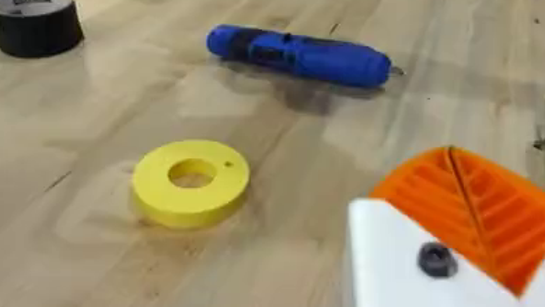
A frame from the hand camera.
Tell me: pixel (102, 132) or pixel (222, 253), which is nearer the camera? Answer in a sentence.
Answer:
Pixel (222, 253) is nearer.
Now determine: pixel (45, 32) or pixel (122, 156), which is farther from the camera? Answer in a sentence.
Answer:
It would be pixel (45, 32).
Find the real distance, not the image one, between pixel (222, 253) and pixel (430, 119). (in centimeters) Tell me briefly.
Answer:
26.6 cm or so.
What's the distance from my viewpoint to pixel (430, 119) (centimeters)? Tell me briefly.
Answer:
Approximately 51.2 cm.
